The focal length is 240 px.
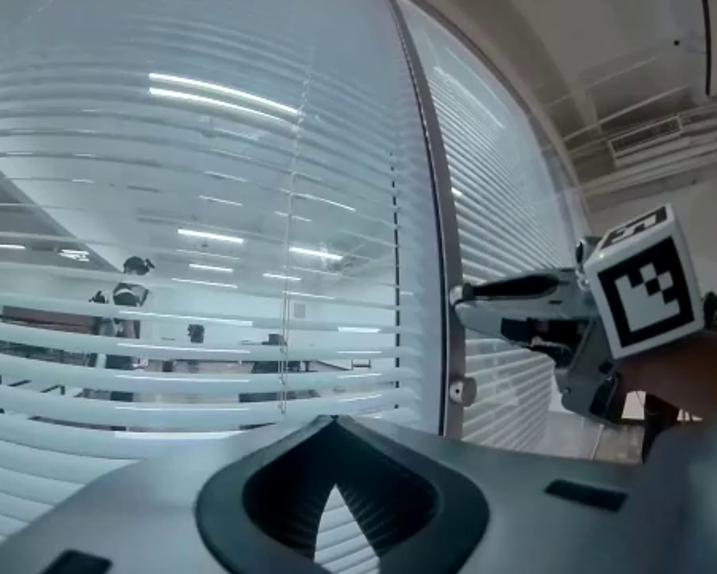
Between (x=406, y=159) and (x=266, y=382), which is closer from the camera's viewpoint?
(x=266, y=382)

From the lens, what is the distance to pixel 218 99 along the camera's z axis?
0.17 m

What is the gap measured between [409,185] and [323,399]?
0.817 ft

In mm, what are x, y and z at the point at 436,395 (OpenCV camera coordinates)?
(82, 109, 228)

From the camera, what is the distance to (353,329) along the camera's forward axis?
0.21m

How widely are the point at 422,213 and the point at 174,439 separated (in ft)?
1.02

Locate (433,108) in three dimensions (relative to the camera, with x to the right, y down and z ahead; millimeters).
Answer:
(123, -285, 336)

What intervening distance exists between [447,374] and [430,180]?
0.23 meters

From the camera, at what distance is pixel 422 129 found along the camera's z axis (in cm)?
30.6

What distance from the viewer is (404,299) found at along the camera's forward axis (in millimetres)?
243

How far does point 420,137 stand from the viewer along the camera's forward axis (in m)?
0.30

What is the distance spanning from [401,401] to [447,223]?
20.2 centimetres

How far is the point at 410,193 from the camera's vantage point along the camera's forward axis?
27.4 centimetres

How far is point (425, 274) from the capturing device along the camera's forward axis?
0.848 ft

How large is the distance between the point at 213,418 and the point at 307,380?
0.07 m

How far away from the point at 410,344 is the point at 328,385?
97 mm

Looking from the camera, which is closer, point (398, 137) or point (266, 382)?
point (266, 382)

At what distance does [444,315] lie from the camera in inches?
9.67

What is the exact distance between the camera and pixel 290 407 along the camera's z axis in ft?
0.52

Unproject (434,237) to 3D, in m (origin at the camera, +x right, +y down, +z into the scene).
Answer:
(0.086, -0.056, 0.266)
